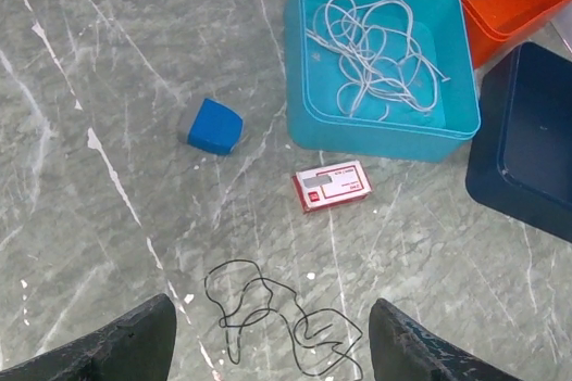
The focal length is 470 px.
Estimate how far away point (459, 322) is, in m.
0.464
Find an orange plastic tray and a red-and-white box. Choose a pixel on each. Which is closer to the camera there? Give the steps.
Orange plastic tray: at (507, 10), depth ≈ 60.3 cm
Red-and-white box: at (331, 186), depth ≈ 44.8 cm
Depths: 44.8 < 60.3
Closer: red-and-white box
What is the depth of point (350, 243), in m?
0.455
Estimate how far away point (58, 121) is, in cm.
40.9
